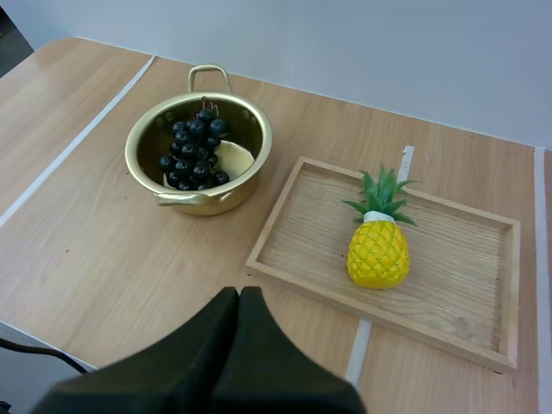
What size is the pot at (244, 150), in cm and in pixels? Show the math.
Actual size ≈ 16.0 cm
Opposite edges: (160, 103), (246, 197)
Size in pixels = sqrt((246 - 160)^2 + (197 - 103)^2) = 127 px
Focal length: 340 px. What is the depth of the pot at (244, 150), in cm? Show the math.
Depth = focal length * actual size / size in pixels = 340 * 16.0 / 127 = 42.8 cm
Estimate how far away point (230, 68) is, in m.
0.54
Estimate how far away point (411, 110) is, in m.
0.48
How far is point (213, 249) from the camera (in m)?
0.38
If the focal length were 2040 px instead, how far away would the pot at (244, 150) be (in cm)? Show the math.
Depth = focal length * actual size / size in pixels = 2040 * 16.0 / 127 = 257.0 cm
